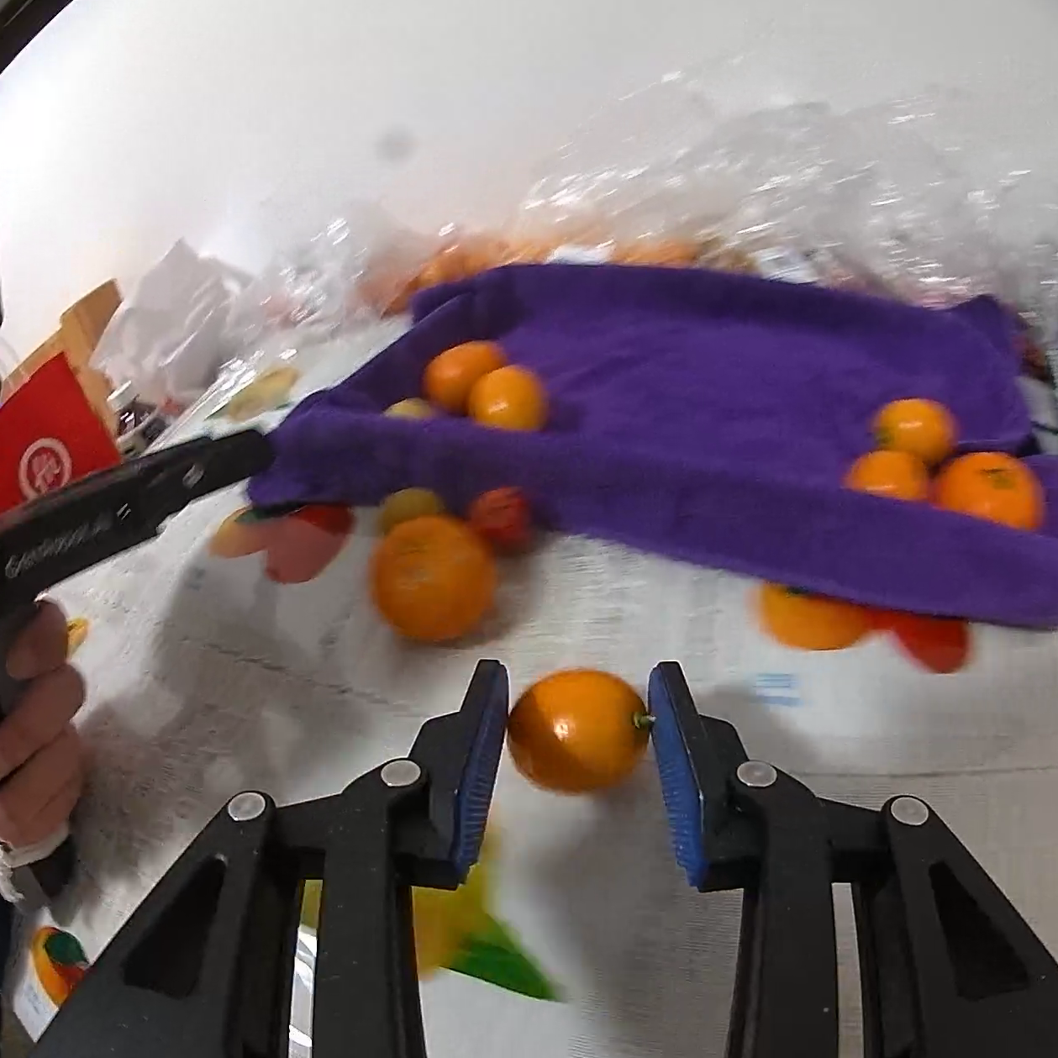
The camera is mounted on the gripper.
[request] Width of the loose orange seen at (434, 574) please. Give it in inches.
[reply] 1.6 inches.
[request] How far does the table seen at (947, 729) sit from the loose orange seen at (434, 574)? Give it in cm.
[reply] 16.4 centimetres.
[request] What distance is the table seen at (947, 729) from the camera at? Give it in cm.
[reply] 12.1 centimetres.
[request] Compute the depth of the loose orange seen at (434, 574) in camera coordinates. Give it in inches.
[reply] 5.9 inches.
